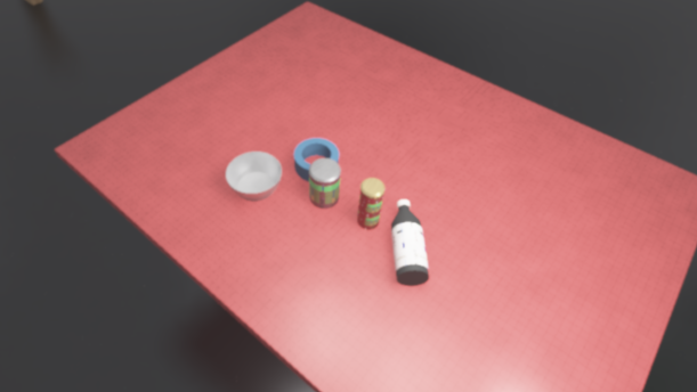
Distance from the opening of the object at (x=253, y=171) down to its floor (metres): 0.056
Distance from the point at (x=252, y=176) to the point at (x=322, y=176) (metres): 0.227
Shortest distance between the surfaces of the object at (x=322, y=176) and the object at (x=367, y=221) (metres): 0.061
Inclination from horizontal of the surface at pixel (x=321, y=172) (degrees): 2
